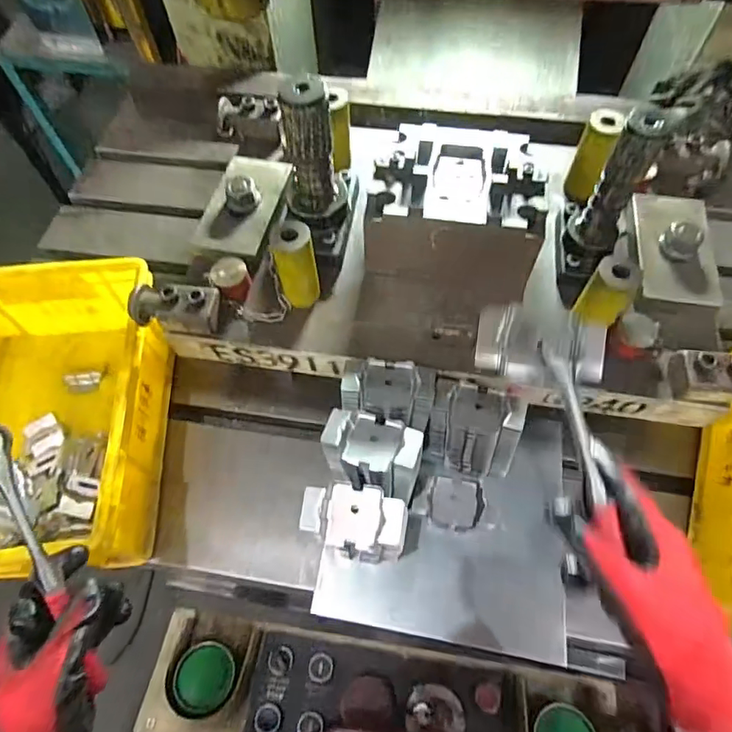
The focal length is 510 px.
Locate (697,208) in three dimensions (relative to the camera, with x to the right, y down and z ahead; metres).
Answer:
(0.391, -0.185, 0.600)

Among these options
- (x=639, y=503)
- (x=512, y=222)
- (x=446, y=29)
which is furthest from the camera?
(x=446, y=29)

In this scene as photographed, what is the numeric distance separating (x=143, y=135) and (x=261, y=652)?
34.01 inches

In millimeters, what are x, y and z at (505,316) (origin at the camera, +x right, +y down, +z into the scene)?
(106, -38, 388)

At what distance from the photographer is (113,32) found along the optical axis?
1230 mm

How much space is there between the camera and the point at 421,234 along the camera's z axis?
0.524m

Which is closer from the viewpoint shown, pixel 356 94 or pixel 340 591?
pixel 340 591

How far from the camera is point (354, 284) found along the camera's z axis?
58.6 centimetres

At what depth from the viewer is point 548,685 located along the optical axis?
0.610 m

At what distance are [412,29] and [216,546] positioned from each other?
3.690 ft

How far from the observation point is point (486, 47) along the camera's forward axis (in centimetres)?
109.0

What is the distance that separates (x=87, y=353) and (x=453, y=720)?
66.4cm

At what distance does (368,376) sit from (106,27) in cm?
124.7

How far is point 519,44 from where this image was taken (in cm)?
109.2

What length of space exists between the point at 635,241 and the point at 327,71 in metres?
1.405

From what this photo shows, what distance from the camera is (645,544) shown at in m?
0.321

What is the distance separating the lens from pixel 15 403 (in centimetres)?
66.1

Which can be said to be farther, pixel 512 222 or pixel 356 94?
pixel 356 94

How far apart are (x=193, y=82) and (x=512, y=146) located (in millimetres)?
647

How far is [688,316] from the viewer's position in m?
0.543

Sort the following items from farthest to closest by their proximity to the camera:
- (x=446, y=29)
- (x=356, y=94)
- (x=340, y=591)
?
(x=446, y=29), (x=356, y=94), (x=340, y=591)

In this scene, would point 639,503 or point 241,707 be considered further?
point 241,707

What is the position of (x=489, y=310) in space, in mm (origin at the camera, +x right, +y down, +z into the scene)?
(95, -43, 391)
